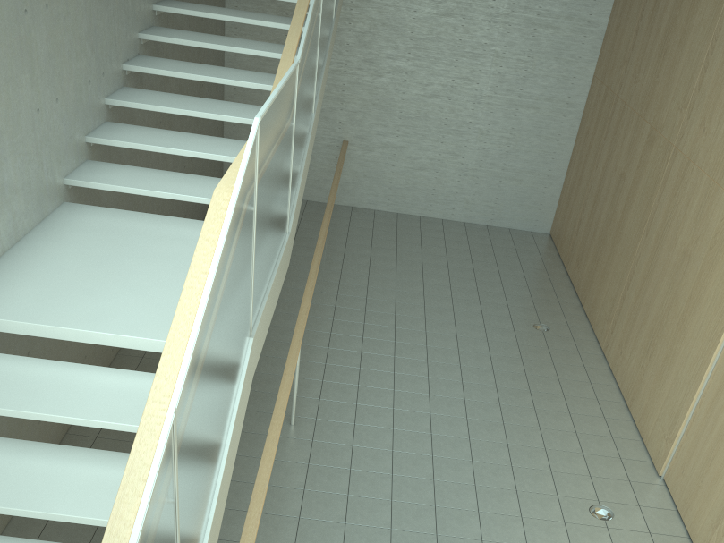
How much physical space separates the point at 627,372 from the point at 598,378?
352 millimetres

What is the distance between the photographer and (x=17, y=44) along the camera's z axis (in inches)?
187

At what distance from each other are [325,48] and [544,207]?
5.32 m

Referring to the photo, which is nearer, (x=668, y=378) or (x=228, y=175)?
(x=228, y=175)

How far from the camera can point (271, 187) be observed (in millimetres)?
4185

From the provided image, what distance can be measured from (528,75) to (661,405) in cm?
570

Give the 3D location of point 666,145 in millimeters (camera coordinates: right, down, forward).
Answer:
(2790, -1095, 7611)

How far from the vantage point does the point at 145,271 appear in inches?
181

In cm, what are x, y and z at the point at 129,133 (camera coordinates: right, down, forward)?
(-171, -96, 609)

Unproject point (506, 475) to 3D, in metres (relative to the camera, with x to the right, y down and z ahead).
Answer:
(1.14, 1.56, 5.81)

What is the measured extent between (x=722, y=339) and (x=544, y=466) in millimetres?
1585

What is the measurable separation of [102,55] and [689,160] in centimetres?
476

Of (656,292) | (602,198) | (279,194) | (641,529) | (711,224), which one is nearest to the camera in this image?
(279,194)

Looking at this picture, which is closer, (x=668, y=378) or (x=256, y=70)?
(x=668, y=378)

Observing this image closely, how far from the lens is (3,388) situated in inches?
140

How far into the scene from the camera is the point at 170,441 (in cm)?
222

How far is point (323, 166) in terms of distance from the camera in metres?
11.4

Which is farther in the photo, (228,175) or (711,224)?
(711,224)

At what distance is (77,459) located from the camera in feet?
11.0

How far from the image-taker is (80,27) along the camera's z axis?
5741mm

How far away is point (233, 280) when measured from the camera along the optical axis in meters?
3.17

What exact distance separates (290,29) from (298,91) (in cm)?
84

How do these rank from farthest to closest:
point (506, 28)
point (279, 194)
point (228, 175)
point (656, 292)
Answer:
point (506, 28) > point (656, 292) > point (279, 194) > point (228, 175)
